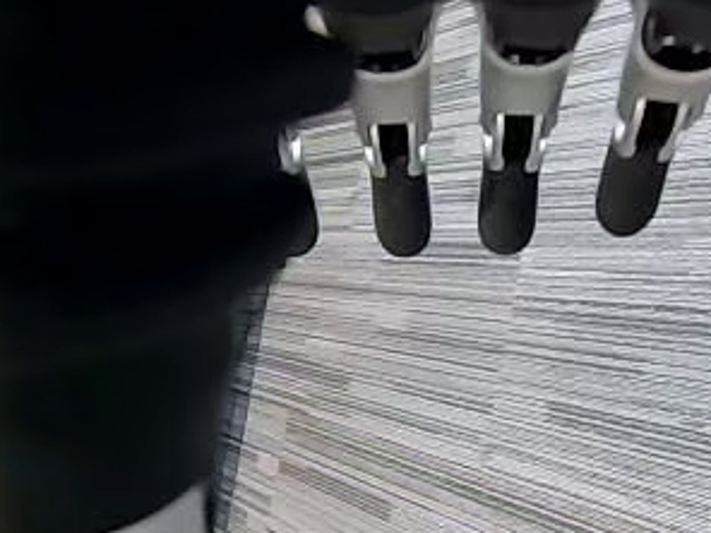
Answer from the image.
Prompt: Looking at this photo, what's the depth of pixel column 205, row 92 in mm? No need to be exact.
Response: 56 mm

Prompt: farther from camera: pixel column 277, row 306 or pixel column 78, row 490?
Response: Pixel column 277, row 306

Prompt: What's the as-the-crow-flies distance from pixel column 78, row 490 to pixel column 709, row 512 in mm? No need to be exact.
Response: 683 mm

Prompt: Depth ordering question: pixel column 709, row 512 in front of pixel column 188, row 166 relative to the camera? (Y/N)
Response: N

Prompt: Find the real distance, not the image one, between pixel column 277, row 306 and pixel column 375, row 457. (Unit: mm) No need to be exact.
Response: 373 mm

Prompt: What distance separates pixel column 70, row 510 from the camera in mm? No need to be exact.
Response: 60 mm

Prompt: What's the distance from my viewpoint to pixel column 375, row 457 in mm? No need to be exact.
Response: 979 mm

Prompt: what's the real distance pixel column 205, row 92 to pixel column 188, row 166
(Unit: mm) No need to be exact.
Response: 5 mm

